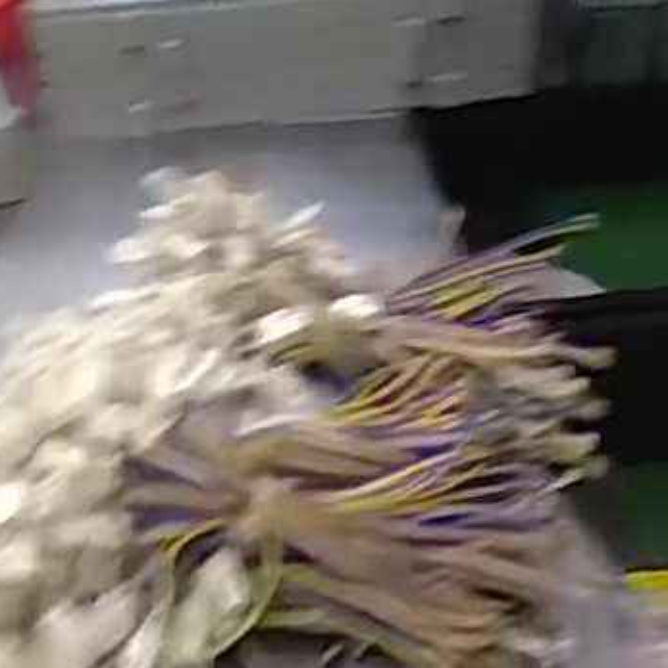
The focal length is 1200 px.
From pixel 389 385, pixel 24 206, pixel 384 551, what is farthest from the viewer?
pixel 24 206

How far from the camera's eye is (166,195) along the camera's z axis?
717 millimetres

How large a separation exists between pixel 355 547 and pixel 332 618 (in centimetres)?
3.1

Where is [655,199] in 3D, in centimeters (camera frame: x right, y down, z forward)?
(36.8, -15.6, 139.6)

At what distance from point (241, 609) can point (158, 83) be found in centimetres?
54.5

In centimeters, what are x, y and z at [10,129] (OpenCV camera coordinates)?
(-23.1, -14.5, 84.0)

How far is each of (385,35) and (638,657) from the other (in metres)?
0.483

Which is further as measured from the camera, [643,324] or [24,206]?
[643,324]

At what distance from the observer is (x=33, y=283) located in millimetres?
929

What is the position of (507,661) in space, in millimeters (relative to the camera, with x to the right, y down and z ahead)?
(70, 133, 521)

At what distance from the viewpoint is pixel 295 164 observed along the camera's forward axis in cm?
96.9

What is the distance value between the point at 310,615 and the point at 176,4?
553 mm

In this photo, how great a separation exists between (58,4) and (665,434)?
0.587 meters

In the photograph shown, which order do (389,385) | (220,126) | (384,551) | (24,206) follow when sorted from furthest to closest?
(220,126) → (24,206) → (389,385) → (384,551)

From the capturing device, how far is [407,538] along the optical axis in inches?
20.61

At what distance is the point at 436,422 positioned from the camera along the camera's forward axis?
0.568 metres

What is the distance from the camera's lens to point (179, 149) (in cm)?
96.4

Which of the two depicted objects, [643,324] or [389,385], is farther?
[643,324]

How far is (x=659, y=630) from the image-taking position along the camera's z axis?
83.9 centimetres

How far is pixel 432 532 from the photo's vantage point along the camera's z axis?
0.530 metres

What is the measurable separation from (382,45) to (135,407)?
21.13 inches

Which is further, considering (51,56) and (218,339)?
(51,56)

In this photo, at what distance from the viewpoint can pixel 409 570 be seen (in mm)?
521
